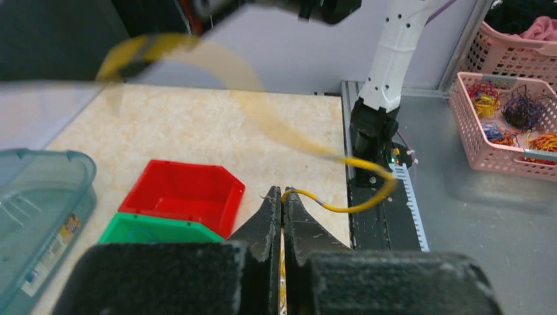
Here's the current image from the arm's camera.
Tip to tip, the red plastic bin at pixel [182, 191] measures about 7.2 inches.
Between the red plastic bin at pixel [182, 191] and the green plastic bin at pixel [132, 228], the one more in the foreground is the green plastic bin.
The real-world distance between the red plastic bin at pixel [182, 191] and the green plastic bin at pixel [132, 228] is approximately 5.0 inches.
